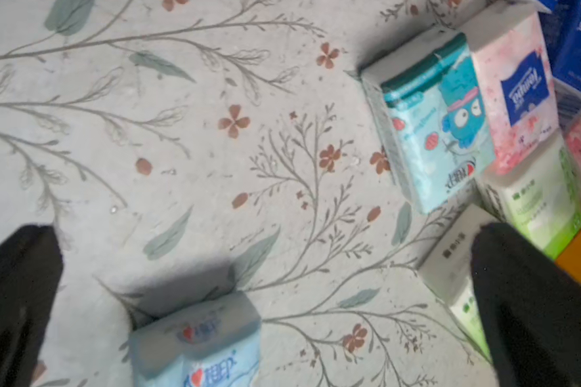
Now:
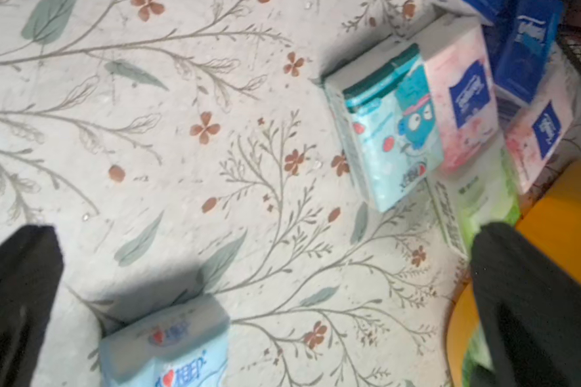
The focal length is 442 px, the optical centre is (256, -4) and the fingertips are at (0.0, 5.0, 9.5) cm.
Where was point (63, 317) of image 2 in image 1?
[93, 309]
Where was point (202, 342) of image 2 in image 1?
[232, 341]
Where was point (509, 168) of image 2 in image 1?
[570, 170]
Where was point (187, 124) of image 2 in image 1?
[215, 118]
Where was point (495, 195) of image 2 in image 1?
[555, 198]
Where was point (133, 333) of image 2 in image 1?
[162, 328]
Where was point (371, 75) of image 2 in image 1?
[413, 67]
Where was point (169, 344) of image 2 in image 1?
[199, 342]
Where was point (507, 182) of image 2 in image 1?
[568, 185]
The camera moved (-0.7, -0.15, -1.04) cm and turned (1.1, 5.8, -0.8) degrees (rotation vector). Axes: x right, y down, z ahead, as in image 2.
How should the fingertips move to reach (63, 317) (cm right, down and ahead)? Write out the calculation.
In image 1: (93, 309)
Lens distortion: small
Without the rotation = (93, 309) rotated by (-1.1, -5.8, 0.8) degrees = (32, 334)
Parallax in x = 32 - 63 = -31 px
Pixels from centre = 32 - 256 = -224 px
Depth = (focal length · move right - pixels from centre · move ahead) / parallax = (442 · (-0.7) - (-224) · (-1.04)) / (-31) = (-309.4 - 232.96) / (-31) = -542.36 / (-31) = 17.5 cm
Right of the camera ≈ -7.7 cm
Down from the camera ≈ 12.0 cm
From the fingertips = (right, down, depth) - fingertips = (-7.7, 12.0, 17.5) - (0.0, 5.0, 9.5) = (-7.7, 7.0, 8.0) cm
Between the fingers? no
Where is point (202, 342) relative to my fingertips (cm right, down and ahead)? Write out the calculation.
In image 1: (232, 341)
Lens distortion: small
Without the rotation = (232, 341) rotated by (-1.1, -5.8, 0.8) degrees = (181, 358)
Parallax in x = 181 - 202 = -21 px
Pixels from centre = 181 - 256 = -75 px
Depth = (focal length · move right - pixels from centre · move ahead) / parallax = (442 · (-0.7) - (-75) · (-1.04)) / (-21) = (-309.4 - 78) / (-21) = -387.4 / (-21) = 18.4 cm
Right of the camera ≈ -2.3 cm
Down from the camera ≈ 13.5 cm
From the fingertips = (right, down, depth) - fingertips = (-2.3, 13.5, 18.4) - (0.0, 5.0, 9.5) = (-2.3, 8.5, 8.9) cm
Between the fingers? no
